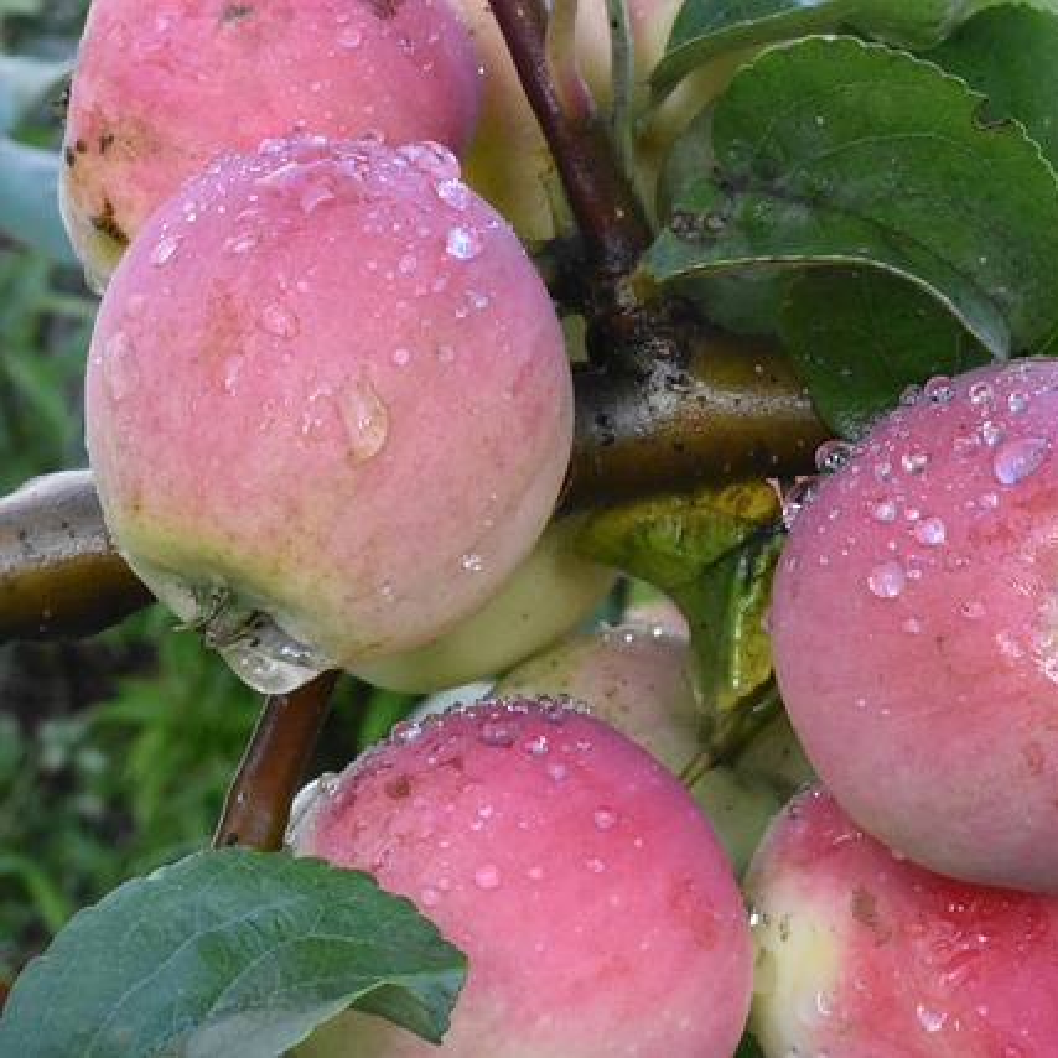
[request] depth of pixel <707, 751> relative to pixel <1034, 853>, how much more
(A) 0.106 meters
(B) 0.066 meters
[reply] B
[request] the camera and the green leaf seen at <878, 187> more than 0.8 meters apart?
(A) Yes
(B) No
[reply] B
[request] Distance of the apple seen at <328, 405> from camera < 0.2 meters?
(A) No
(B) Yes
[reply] A
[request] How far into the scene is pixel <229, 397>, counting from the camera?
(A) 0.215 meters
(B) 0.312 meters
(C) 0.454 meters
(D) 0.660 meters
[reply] B
